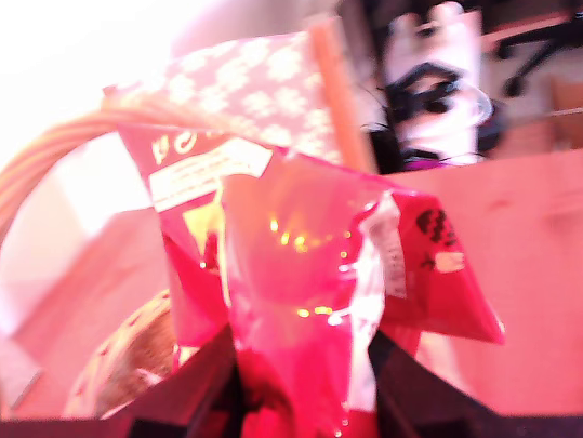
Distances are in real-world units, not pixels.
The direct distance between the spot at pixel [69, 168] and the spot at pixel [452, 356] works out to 21.4 inches.
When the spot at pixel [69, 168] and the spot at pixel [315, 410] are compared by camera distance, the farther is the spot at pixel [69, 168].
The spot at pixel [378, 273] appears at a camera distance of 3.9 inches.
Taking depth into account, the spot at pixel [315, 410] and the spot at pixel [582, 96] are 66.1 inches apart.
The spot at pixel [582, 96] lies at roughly 58.0 inches from the camera.
